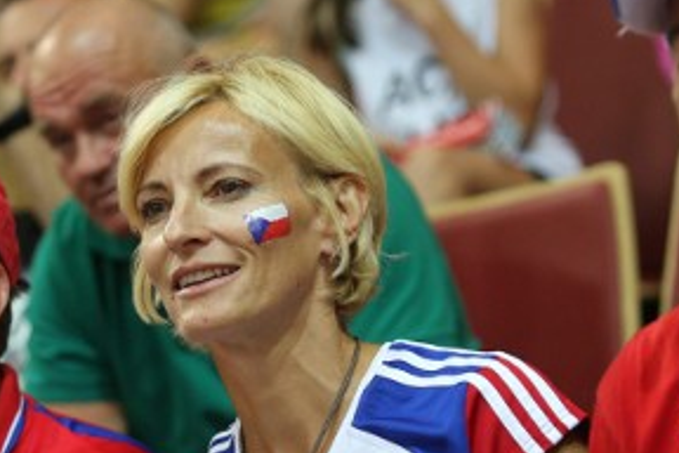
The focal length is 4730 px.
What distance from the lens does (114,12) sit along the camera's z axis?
21.1 feet

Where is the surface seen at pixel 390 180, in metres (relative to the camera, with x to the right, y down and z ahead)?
(0.06, -0.06, 5.78)

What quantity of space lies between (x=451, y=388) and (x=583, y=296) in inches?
77.9

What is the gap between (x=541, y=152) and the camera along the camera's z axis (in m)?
8.12

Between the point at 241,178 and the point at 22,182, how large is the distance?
7.57ft

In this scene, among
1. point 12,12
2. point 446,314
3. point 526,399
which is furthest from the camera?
point 12,12

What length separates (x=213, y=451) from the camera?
16.3 feet

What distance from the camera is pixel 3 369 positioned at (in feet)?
18.0

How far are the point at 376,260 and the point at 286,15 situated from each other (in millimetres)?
4452

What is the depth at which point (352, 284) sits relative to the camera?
4.92 metres

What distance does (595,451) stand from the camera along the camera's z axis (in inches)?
172

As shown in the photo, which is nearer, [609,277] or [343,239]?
[343,239]

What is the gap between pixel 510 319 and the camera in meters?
6.72

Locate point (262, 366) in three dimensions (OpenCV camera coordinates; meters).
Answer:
(-0.08, 0.14, 4.79)

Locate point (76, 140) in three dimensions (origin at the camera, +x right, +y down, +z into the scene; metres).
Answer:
(-0.35, -0.11, 6.28)

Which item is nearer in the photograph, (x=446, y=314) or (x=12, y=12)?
(x=446, y=314)

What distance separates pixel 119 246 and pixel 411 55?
2499 millimetres

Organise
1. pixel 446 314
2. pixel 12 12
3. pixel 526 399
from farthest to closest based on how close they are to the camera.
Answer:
pixel 12 12
pixel 446 314
pixel 526 399

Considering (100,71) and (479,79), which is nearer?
(100,71)

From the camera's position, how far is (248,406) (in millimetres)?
4826

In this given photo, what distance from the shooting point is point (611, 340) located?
645cm

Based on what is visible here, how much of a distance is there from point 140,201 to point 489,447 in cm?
63

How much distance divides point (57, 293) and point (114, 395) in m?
0.15
